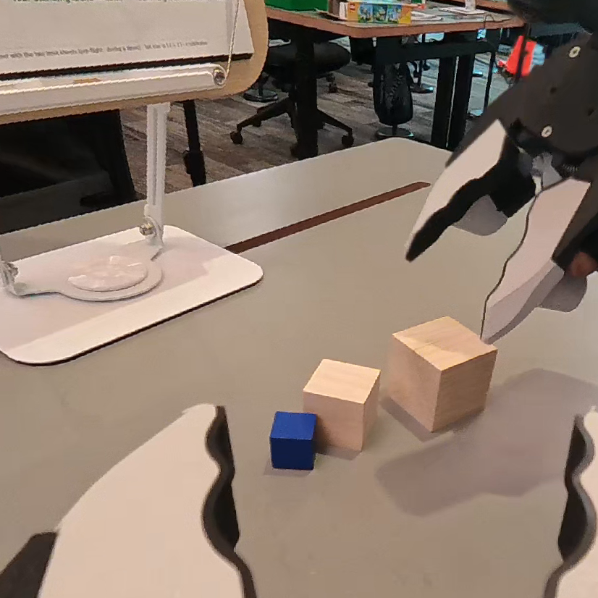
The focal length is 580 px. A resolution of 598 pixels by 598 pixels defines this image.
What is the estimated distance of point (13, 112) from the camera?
16.97 inches

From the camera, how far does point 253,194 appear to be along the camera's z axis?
30.41 inches

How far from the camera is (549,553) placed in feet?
0.915

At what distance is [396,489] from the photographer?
0.329m

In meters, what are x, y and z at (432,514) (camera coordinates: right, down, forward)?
(0.076, 0.123, 0.310)

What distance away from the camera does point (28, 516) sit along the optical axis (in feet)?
1.063

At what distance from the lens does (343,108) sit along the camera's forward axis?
4.577 meters

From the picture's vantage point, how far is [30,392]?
16.74 inches

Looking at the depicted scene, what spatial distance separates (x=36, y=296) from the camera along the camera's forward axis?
1.756 ft

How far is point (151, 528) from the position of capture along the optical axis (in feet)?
0.287
